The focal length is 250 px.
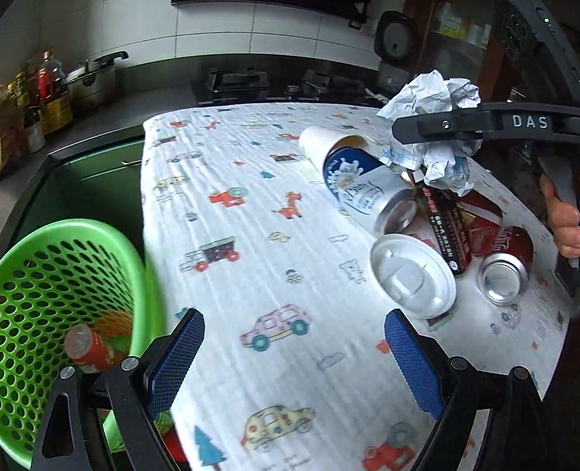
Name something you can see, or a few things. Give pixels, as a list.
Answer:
- green basket (22,290)
- red can (87,347)

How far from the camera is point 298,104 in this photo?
0.607 meters

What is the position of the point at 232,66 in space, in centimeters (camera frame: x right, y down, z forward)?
(-25.7, -74.8, 89.6)

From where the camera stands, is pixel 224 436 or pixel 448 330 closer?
pixel 224 436

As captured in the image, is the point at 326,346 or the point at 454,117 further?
the point at 326,346

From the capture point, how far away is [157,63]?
2.418ft

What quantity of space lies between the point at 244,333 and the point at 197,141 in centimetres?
33.5

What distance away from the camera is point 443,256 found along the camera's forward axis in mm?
231

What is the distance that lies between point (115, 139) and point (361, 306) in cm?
64.4

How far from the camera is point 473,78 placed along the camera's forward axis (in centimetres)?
81.4

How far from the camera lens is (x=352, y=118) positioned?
0.575 meters

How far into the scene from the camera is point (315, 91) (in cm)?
77.5

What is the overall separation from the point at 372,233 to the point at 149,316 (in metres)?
0.216

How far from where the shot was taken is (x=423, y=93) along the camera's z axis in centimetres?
12.4

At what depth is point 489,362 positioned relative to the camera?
0.157 metres

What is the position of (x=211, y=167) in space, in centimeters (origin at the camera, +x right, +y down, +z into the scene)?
(-10.8, -9.3, 32.1)

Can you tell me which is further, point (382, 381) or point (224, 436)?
point (382, 381)

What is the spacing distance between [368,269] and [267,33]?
3.735ft
